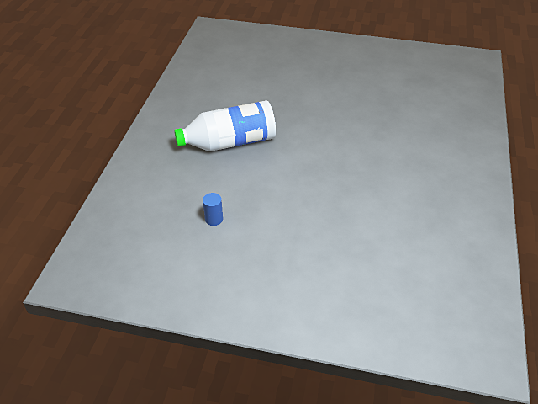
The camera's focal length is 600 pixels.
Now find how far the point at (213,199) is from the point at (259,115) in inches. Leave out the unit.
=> 7.8
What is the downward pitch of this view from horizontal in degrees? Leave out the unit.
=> 46
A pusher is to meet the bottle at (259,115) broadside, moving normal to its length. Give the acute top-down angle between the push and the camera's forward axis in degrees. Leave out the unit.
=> 17
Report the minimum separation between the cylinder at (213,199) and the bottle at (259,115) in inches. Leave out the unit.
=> 5.0
